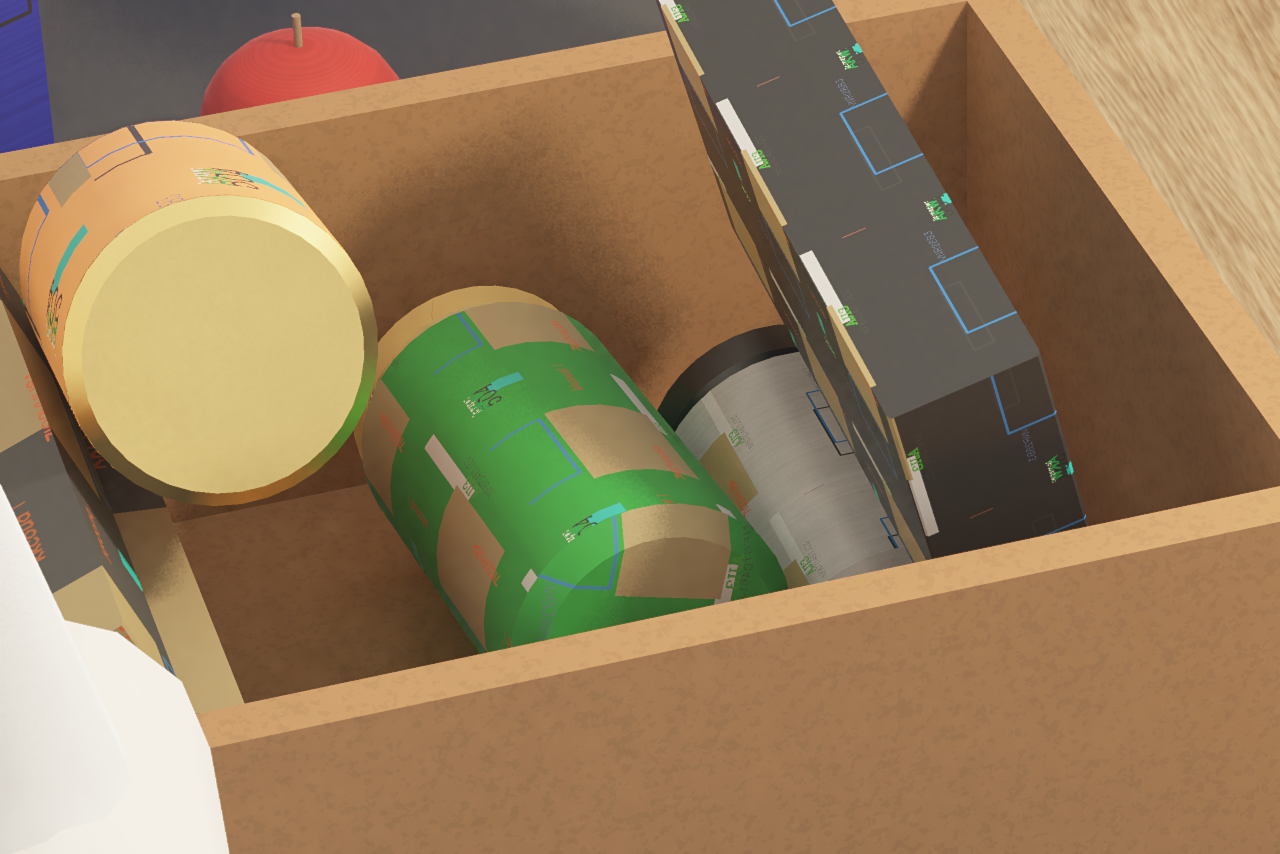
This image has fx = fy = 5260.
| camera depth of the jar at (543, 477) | 1.27 m. |
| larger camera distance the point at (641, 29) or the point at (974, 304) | The point at (641, 29). |
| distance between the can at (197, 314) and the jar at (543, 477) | 0.10 m. |
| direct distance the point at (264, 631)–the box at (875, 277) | 0.23 m. |
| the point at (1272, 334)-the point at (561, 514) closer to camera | The point at (561, 514). |
